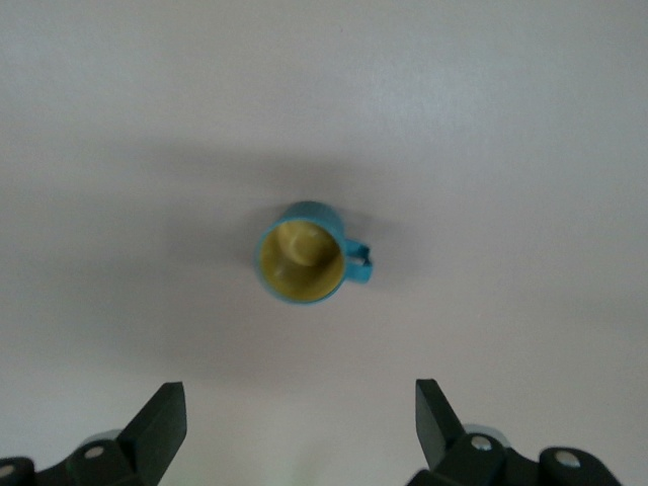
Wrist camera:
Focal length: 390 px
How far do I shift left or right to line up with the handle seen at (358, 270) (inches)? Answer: 1.7 in to the right
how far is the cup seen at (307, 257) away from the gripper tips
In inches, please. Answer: 10.7 in
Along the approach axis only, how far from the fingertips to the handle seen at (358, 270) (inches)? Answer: 8.6 in
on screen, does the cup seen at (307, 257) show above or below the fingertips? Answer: above
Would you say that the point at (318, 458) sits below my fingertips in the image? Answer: yes
